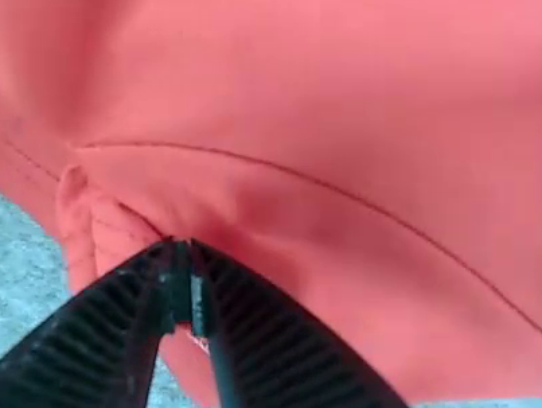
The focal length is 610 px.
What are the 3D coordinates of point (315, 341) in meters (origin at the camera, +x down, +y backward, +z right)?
(0.022, -0.100, 0.007)

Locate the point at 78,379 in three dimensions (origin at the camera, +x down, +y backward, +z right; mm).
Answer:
(26, -90, -28)

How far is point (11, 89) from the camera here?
0.400ft

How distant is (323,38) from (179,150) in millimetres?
39

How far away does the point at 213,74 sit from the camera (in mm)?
118

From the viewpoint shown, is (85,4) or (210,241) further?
(210,241)

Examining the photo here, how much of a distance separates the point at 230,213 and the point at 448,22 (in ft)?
0.198

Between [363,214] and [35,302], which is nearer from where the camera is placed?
[363,214]

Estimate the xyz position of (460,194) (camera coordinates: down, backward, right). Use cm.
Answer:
(-0.2, -13.7, 4.1)

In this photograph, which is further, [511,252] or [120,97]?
[511,252]

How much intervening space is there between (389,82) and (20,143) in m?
0.081

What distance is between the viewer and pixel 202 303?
11.6 cm

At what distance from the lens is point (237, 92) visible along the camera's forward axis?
0.121 m

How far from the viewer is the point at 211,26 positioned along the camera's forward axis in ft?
0.370

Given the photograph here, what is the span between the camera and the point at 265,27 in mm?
113

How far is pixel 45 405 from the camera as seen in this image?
85 mm

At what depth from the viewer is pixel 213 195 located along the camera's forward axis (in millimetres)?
136

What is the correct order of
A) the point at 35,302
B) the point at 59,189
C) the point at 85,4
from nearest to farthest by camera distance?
the point at 85,4
the point at 59,189
the point at 35,302

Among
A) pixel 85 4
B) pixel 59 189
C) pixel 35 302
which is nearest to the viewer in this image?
pixel 85 4

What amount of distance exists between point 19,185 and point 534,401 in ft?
0.511

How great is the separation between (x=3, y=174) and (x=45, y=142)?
0.055 ft

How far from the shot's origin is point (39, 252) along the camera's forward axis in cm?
15.7

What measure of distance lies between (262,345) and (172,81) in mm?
54
